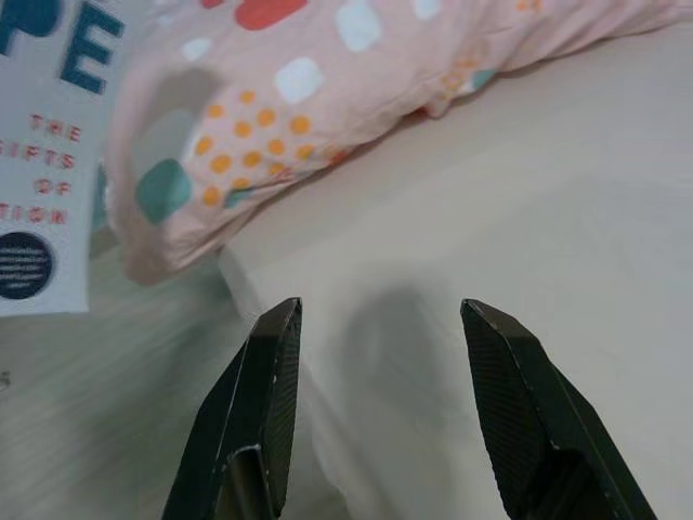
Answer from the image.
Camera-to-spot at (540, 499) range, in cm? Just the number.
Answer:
7.4
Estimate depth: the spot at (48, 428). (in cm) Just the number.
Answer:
81.7
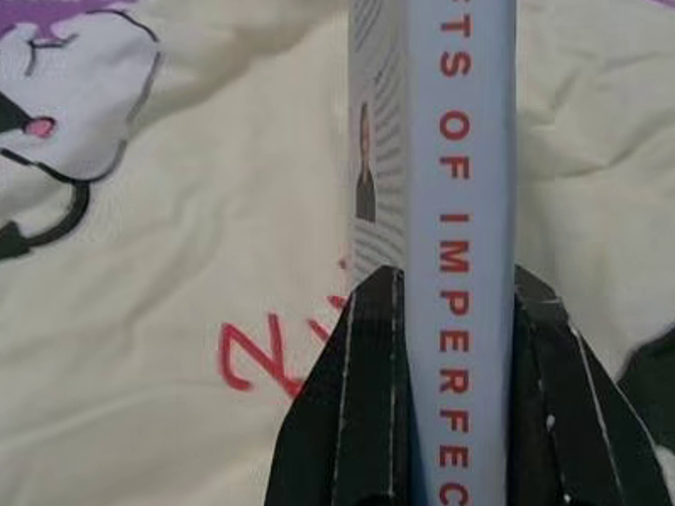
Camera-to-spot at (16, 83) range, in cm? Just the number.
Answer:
27.2
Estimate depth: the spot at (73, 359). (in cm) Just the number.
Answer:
21.6
